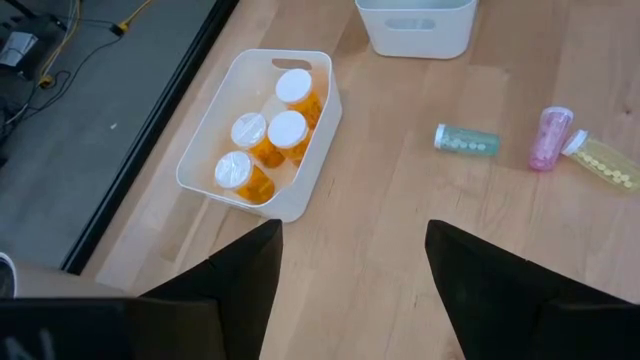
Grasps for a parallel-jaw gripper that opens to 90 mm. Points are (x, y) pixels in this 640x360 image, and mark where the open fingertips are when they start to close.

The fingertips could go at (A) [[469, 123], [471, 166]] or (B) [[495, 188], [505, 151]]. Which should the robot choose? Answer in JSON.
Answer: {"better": "A", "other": "slips"}

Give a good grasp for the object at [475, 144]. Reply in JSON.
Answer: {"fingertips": [[461, 162], [470, 127]]}

